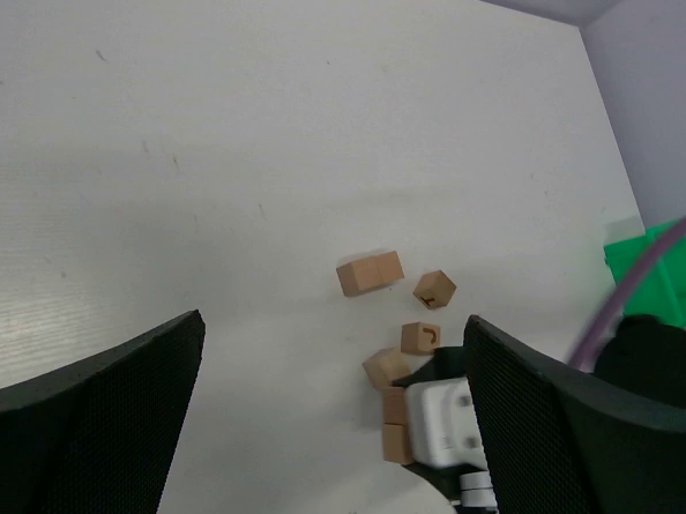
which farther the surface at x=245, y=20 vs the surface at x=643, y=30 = the surface at x=643, y=30
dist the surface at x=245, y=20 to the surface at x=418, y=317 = 371 mm
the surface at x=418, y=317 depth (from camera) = 504 mm
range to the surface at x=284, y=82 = 490 mm
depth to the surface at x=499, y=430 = 110 mm
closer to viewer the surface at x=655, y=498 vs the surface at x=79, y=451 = the surface at x=655, y=498
